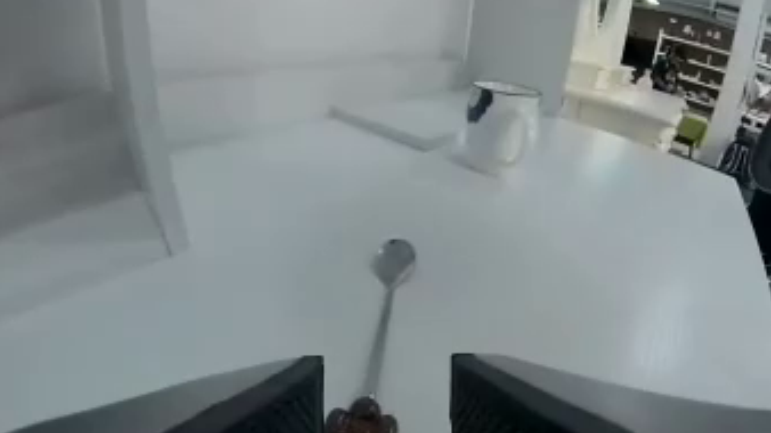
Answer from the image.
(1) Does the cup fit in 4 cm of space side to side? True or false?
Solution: false
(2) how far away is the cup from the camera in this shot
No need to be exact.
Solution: about 33 cm
